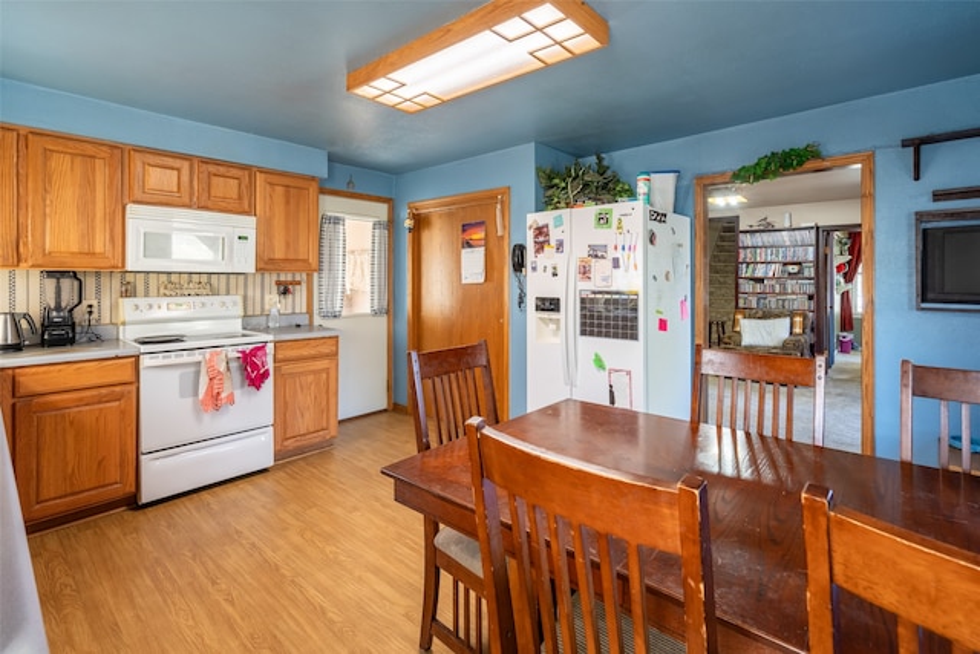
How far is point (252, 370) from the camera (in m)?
3.256
